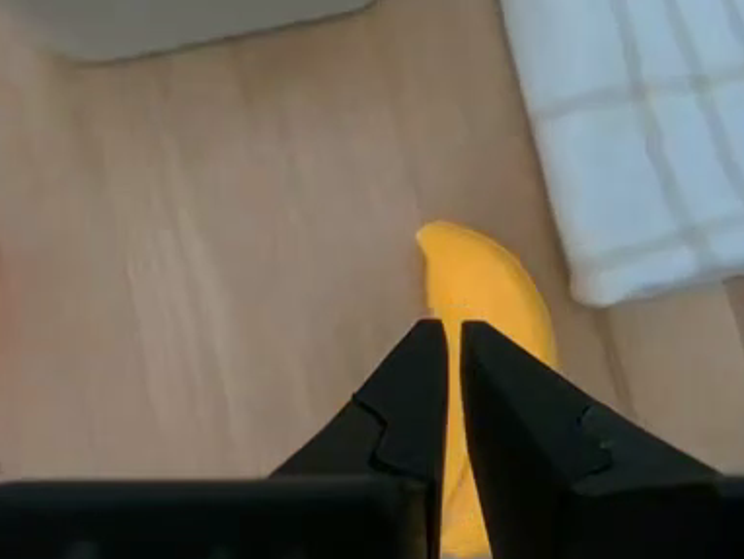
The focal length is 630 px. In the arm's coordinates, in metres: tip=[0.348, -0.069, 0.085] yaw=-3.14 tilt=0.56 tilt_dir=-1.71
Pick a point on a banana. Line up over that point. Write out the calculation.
Banana: at (491, 300)
Spot straight below the gripper: (408, 363)
Gap right in the image ~ 0.021 m
Gap up in the image ~ 0.017 m
Image right, in the arm's axes = (cos(yaw), sin(yaw)) = (cos(-3.14), sin(-3.14)) = (-1.000, -0.002)
Image up, in the arm's axes = (-sin(yaw), cos(yaw)) = (0.002, -1.000)
Move = gap right * image right + gap up * image up = 0.021 * (-1.000, -0.002) + 0.017 * (0.002, -1.000) = (-0.021, -0.017) m
Goal = tip + move = (0.348, -0.069) + (-0.021, -0.017) = (0.327, -0.086) m
Length of the move = sqrt((-0.021)**2 + (-0.017)**2) = 0.027 m
Lined up before moving (within 0.02 m)? 0.027 >= 0.02, so no
